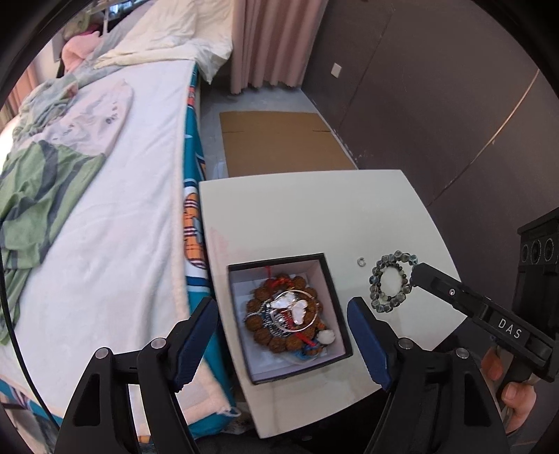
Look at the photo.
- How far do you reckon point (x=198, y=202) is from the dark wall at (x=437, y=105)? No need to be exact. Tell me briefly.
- Point (x=198, y=202) and the dark wall at (x=437, y=105) sit about 90 centimeters from each other.
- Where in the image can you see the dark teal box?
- I don't see any dark teal box in this image.
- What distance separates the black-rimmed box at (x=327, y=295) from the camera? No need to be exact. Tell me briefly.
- The camera sees the black-rimmed box at (x=327, y=295) at a depth of 22 centimeters.
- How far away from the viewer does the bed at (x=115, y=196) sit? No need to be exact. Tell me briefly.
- The depth of the bed at (x=115, y=196) is 27 centimeters.
